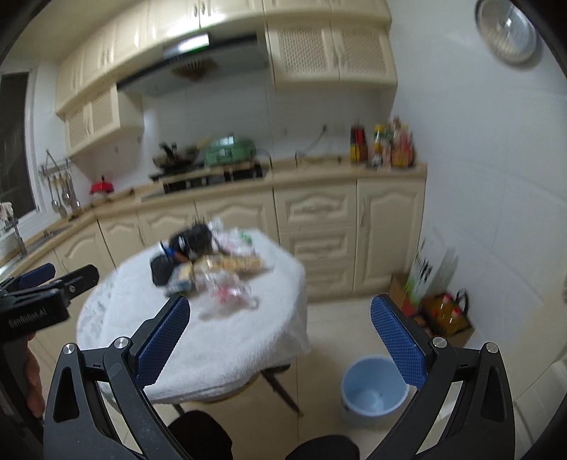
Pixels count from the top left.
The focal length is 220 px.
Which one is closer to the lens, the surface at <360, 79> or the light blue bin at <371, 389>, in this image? the light blue bin at <371, 389>
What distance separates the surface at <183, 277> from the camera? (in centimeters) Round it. 36 centimeters
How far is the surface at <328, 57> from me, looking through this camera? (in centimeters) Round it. 85 centimeters
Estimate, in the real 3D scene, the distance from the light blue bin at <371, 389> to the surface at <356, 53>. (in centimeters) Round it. 158 centimeters
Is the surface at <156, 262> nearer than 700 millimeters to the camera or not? yes
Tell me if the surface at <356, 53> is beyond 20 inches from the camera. yes
